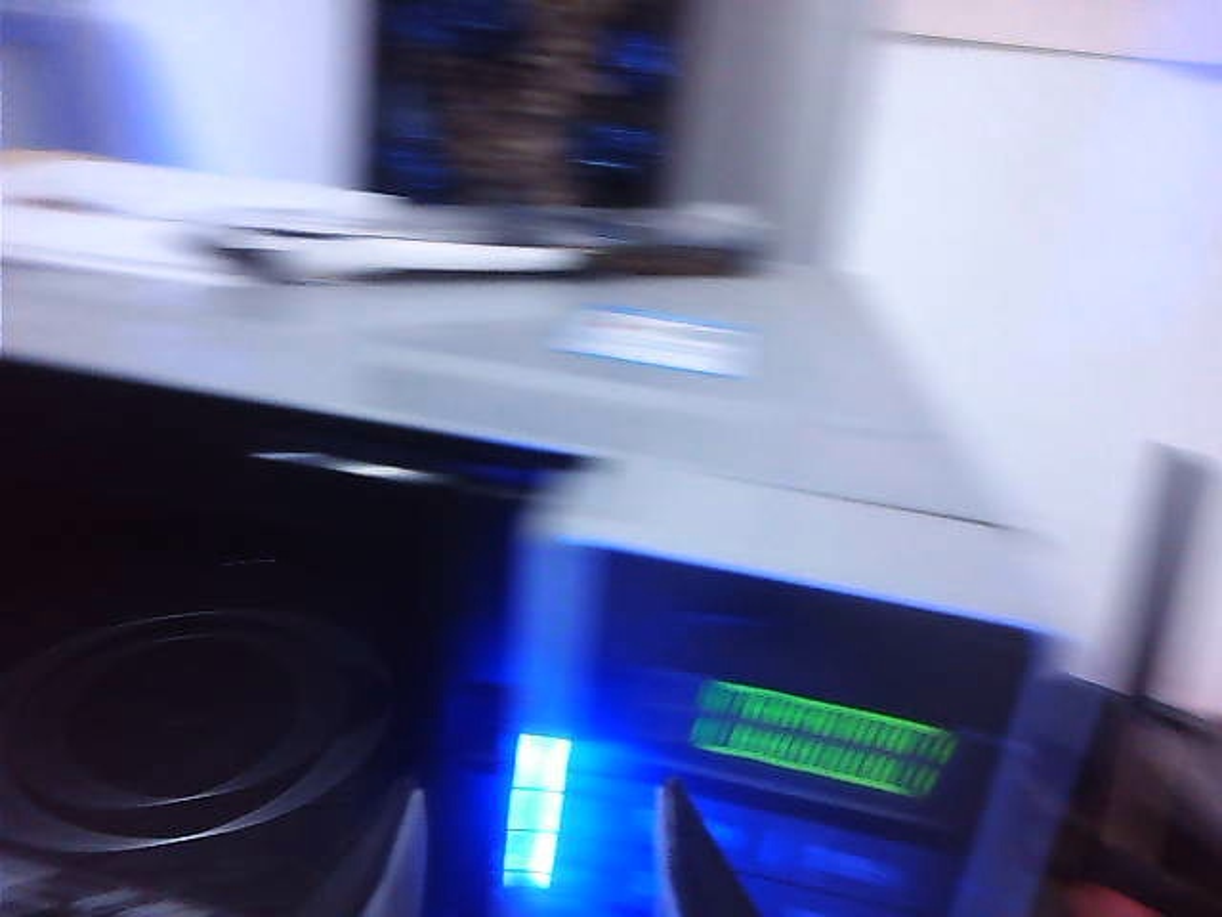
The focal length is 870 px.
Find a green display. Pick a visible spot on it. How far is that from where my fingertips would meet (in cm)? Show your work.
Where the fingertips would meet: at (540, 793), depth ~ 9.6 cm
Green display: at (884, 753), depth ~ 13.9 cm
Ahead = object depth - fingertip depth = 13.9 - 9.6 = 4.3 cm
Right of the fingertips ~ 5.1 cm
Down from the fingertips ~ 1.0 cm
Total distance = sqrt(ahead**2 + right**2 + down**2) = sqrt(4.3**2 + 5.1**2 + 1.0**2) = 6.7 cm
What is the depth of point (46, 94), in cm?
65.8
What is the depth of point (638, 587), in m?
0.137
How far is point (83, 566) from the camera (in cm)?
46.7
